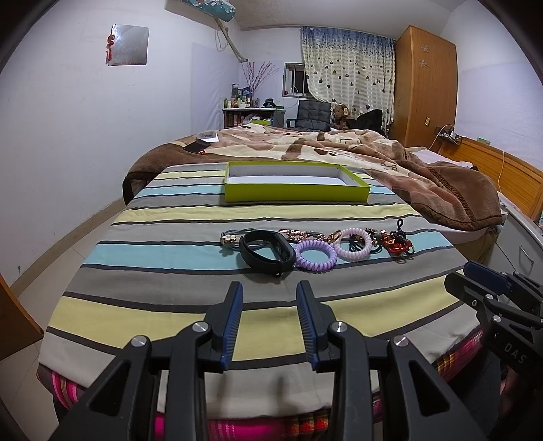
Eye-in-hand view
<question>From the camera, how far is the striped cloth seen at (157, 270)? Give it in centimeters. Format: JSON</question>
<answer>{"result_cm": 20.4}</answer>
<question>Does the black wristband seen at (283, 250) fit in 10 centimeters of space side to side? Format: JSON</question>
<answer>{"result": true}</answer>
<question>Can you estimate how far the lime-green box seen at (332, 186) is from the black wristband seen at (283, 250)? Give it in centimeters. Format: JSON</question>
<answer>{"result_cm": 19.4}</answer>
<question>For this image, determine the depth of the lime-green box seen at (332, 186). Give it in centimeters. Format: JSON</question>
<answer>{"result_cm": 35.8}</answer>
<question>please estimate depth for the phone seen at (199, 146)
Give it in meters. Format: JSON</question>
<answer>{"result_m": 0.948}</answer>
